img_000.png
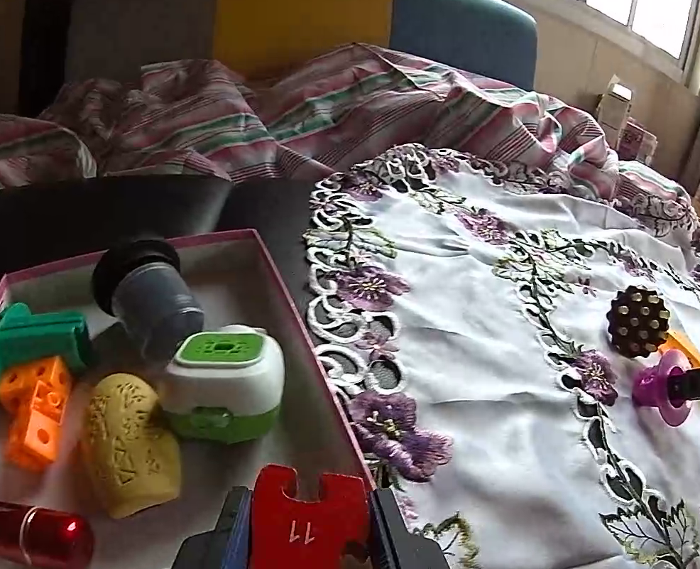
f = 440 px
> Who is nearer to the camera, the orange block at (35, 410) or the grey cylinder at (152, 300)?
The orange block.
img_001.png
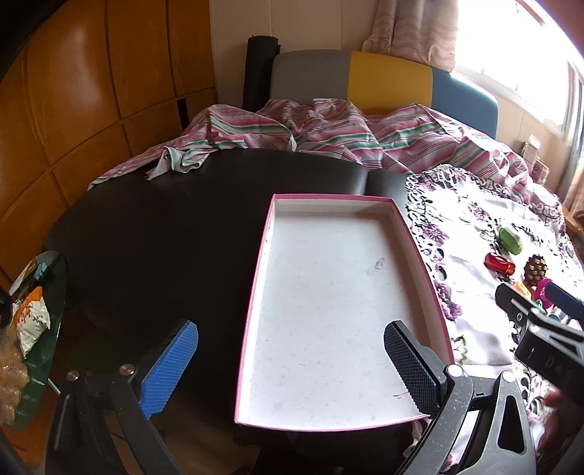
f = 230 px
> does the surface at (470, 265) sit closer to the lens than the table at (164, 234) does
Yes.
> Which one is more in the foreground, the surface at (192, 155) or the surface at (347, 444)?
The surface at (347, 444).
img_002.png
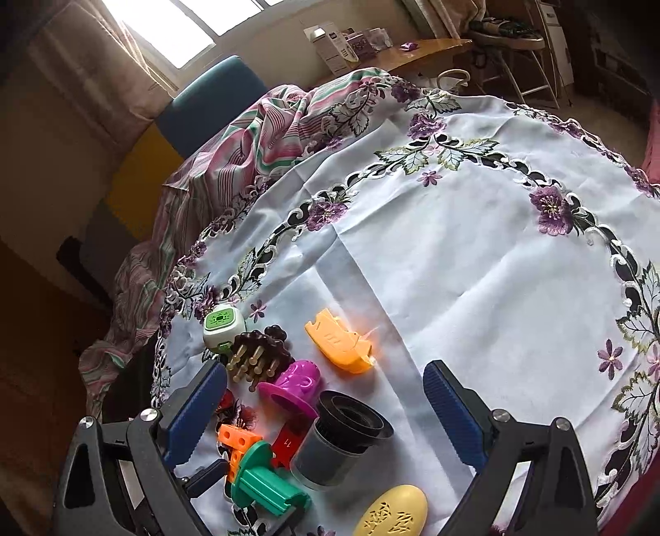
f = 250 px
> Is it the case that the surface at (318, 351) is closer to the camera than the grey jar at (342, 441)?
No.
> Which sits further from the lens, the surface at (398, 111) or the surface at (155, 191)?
The surface at (155, 191).
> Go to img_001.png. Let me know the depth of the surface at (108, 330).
About 8.2 in.
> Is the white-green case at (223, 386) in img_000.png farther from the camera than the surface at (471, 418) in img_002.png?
Yes.
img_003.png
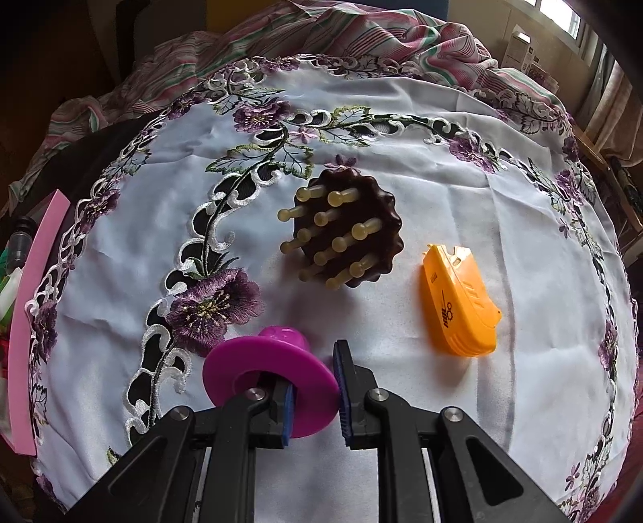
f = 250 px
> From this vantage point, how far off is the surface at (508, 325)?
About 5.1 in.
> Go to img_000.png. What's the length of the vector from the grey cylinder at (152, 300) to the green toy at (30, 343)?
About 2.9 in.
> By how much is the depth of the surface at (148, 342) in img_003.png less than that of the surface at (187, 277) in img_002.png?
12.5 in.
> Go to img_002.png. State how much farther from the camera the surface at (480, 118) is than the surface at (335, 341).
About 2.0 in.
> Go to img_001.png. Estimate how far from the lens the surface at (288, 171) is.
About 18.1 in.
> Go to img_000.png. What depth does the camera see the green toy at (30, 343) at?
About 7.3 in.
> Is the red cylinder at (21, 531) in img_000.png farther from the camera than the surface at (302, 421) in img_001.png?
No.
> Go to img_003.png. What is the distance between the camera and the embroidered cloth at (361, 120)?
About 8.2 in.
